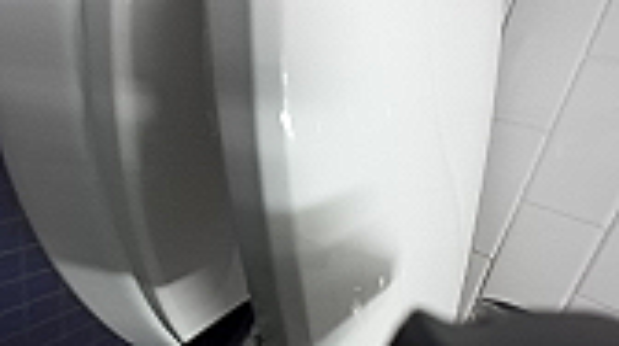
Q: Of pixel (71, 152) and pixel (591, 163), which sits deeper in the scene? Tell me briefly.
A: As for pixel (71, 152) and pixel (591, 163), the farther away is pixel (591, 163).
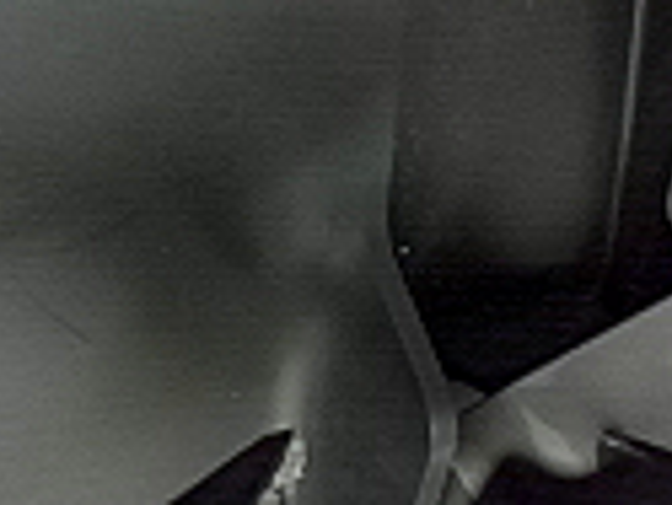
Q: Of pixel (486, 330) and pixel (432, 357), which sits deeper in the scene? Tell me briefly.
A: As for pixel (486, 330) and pixel (432, 357), the farther away is pixel (486, 330).
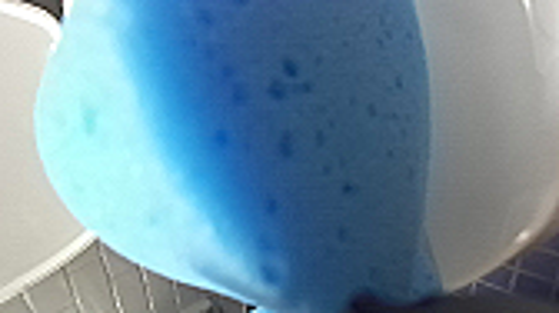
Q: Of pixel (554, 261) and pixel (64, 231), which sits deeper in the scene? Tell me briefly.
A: As for pixel (554, 261) and pixel (64, 231), the farther away is pixel (554, 261).
